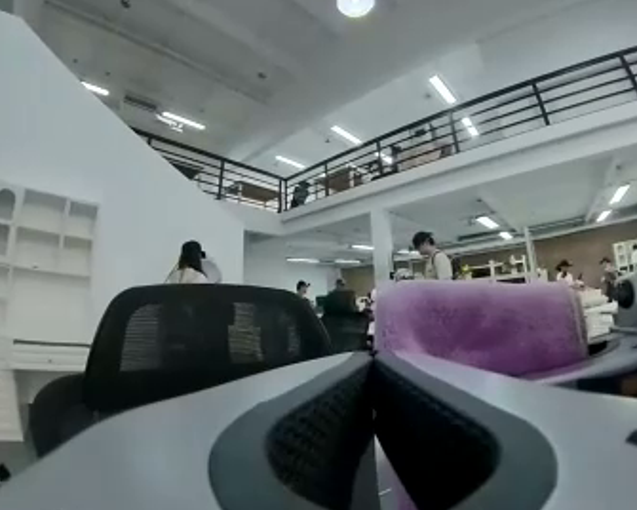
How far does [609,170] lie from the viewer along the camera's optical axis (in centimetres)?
257.5

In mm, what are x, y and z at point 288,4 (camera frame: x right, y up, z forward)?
(-729, 4379, 4019)

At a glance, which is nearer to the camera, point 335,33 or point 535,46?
point 535,46

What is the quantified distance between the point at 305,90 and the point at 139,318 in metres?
6.493

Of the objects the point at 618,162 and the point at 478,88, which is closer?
the point at 618,162

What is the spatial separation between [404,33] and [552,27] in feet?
8.150

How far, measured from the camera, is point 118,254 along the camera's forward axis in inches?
99.79

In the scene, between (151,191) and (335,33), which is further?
(335,33)

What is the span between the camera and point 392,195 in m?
4.062

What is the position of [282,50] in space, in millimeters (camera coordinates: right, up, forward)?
(-886, 4126, 5040)

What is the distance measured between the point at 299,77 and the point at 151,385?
6749 mm

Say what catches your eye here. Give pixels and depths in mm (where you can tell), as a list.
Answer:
- cloth (482, 322)
- chair (206, 330): 400 mm

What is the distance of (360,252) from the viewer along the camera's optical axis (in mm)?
6581

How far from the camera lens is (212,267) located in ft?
10.812

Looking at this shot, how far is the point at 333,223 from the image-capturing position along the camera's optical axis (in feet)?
16.593

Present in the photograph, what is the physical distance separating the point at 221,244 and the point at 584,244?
24.254 ft

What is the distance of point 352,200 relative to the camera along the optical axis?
455.8 centimetres

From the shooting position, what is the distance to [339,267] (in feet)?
23.094
